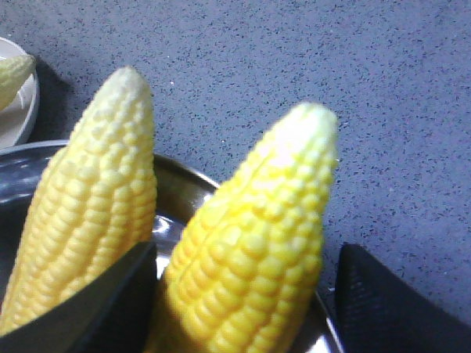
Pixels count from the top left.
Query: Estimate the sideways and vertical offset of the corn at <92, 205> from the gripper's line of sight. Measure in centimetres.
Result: Left by 5.2 cm, up by 1.6 cm.
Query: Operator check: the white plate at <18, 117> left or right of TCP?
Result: Left.
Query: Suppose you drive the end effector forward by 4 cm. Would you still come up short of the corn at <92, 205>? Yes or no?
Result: No.
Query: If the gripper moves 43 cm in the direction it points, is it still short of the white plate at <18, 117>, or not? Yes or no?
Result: No.
